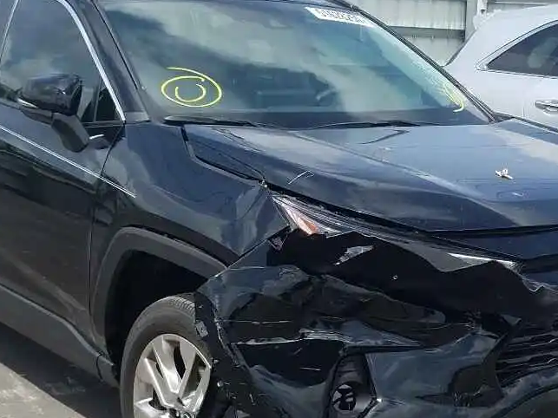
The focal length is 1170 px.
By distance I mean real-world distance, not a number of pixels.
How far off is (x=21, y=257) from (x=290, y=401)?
1947 mm

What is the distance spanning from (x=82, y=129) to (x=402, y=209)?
150 centimetres

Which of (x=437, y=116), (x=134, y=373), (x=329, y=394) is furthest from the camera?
(x=437, y=116)

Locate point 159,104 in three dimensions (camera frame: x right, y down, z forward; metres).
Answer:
(-0.43, -0.37, 4.22)

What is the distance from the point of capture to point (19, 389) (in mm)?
5346

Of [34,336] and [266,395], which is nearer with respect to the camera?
[266,395]

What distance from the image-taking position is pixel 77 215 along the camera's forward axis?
4.30 meters

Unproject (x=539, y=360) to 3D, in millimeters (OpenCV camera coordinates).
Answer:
(739, 430, 3306)

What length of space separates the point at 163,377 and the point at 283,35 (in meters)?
1.69

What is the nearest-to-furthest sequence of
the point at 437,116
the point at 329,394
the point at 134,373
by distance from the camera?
the point at 329,394, the point at 134,373, the point at 437,116

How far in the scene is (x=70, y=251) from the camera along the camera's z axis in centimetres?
436

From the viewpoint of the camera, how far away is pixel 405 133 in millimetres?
4316

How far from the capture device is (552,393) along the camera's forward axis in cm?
328

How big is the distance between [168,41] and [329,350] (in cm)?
185

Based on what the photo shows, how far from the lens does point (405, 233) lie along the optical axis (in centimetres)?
328

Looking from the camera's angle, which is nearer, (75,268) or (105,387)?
(75,268)

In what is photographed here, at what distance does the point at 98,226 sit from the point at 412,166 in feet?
3.84

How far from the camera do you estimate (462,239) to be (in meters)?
3.27

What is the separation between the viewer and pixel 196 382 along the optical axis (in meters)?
3.74

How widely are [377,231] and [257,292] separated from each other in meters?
0.38

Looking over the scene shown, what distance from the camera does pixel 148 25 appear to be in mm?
4612

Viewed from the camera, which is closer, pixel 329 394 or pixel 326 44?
pixel 329 394

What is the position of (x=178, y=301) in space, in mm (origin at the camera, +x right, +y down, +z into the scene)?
(-321, 296, 3743)
